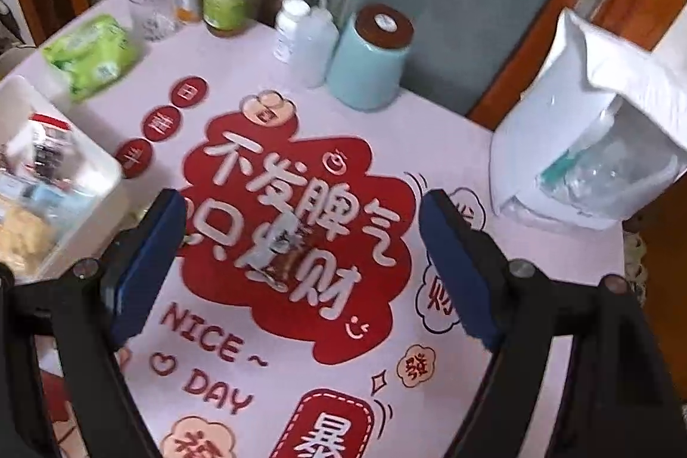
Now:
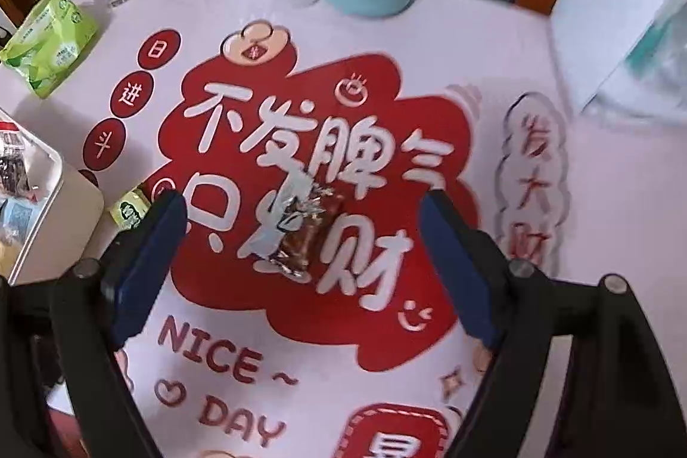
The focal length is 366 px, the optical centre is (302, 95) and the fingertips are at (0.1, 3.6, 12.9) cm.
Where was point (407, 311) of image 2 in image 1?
[352, 324]
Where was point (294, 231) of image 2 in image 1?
[282, 253]
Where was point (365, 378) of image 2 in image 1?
[317, 368]
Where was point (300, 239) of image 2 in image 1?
[284, 260]
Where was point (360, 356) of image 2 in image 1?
[315, 351]
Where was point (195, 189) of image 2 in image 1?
[208, 210]
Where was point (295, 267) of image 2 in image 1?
[278, 279]
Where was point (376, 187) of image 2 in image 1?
[341, 234]
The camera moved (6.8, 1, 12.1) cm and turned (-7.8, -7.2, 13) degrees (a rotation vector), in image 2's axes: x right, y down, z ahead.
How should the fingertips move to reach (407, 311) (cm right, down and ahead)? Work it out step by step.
Match in image 1: (352, 324)
Lens distortion: too large to triangulate
Estimated depth: about 25.5 cm
Right of the camera: about 8.7 cm
Down from the camera: about 17.9 cm
From the fingertips = (right, down, depth) - fingertips = (8.7, 17.9, 25.5) - (0.1, 3.6, 12.9) = (8.6, 14.3, 12.6) cm
If I closed now, would that point be between the fingertips? no
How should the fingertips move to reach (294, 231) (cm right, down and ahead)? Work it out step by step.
Match in image 1: (282, 253)
Lens distortion: small
With the camera's turn undone = (282, 253) rotated by (7.8, 7.2, -13) degrees = (357, 193)
Disparity in x = 357 - 294 = 63 px
Pixels from centre = 357 - 302 = 55 px
Depth = (focal length * move right - pixels from centre * move ahead) / disparity = (366 * 6.8 - 55 * 12.1) / 63 = (2488.8 - 665.5) / 63 = 1823.3 / 63 = 28.9 cm
Right of the camera: about -0.6 cm
Down from the camera: about 11.3 cm
From the fingertips = (right, down, depth) - fingertips = (-0.6, 11.3, 28.9) - (0.1, 3.6, 12.9) = (-0.7, 7.7, 16.0) cm
If I closed now, would that point be between the fingertips? no
